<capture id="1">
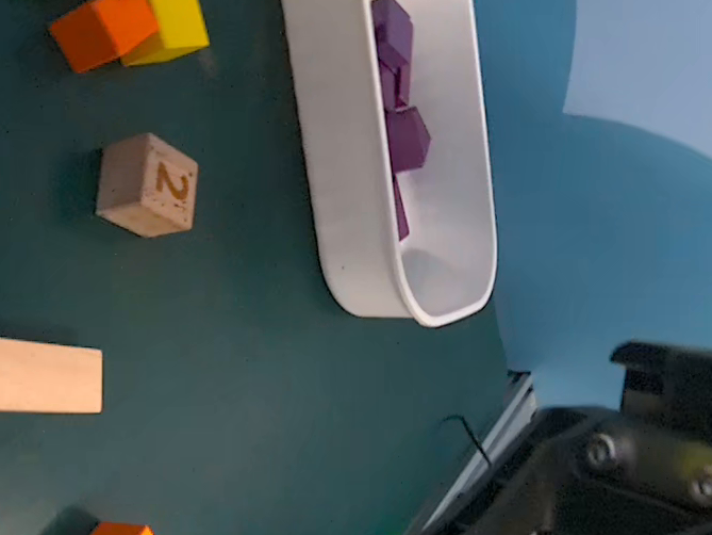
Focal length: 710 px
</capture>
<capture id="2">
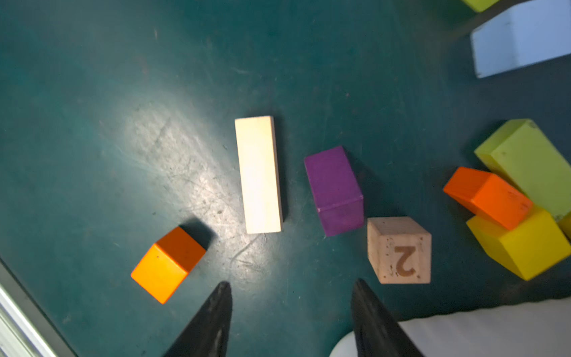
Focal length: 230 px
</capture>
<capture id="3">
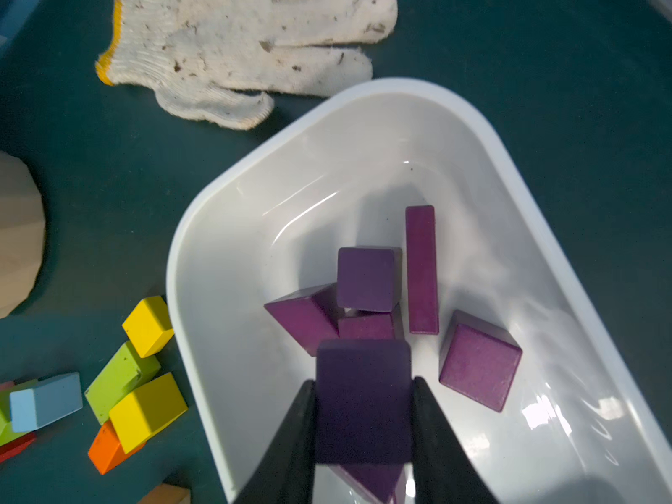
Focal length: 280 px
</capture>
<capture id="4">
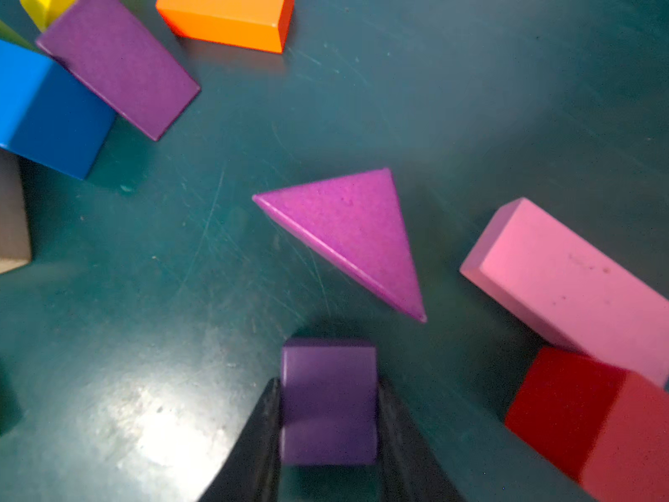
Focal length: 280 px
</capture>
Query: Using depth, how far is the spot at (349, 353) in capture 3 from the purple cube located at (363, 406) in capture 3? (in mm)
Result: 14
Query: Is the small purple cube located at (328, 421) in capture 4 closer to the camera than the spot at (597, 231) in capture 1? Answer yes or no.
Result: Yes
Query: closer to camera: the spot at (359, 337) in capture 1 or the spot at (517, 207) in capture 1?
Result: spot at (359, 337) in capture 1
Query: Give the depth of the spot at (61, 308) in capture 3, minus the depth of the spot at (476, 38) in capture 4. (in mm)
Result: 159
